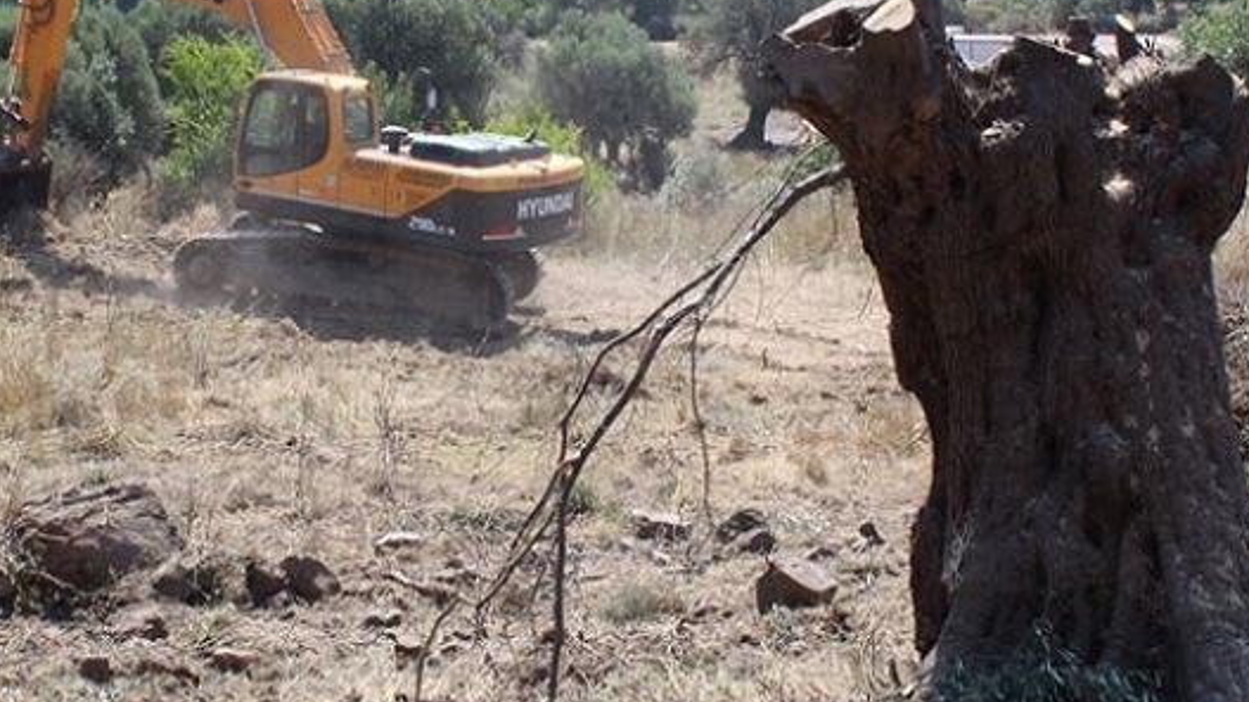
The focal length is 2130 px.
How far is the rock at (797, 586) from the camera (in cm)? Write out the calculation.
Edges: (755, 593), (839, 583)
Actual span ≈ 33.3 cm
Apparent span = √((839 − 755)² + (593 − 583)²) = 85 px
Depth = focal length × actual span / apparent span = 2130 × 33.3 / 85 = 834.5 cm
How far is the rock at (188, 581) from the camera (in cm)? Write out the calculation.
Edges: (151, 585), (224, 580)
Actual span ≈ 29.4 cm
Apparent span = √((224 − 151)² + (585 − 580)²) = 73 px
Depth = focal length × actual span / apparent span = 2130 × 29.4 / 73 = 857.8 cm
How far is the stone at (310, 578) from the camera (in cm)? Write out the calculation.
Edges: (285, 583), (341, 583)
Actual span ≈ 22.8 cm
Apparent span = 341 − 285 = 56 px
Depth = focal length × actual span / apparent span = 2130 × 22.8 / 56 = 867.2 cm
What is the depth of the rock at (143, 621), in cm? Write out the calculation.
Edges: (110, 618), (168, 622)
Actual span ≈ 22.2 cm
Apparent span = √((168 − 110)² + (622 − 618)²) = 58 px
Depth = focal length × actual span / apparent span = 2130 × 22.2 / 58 = 815.3 cm
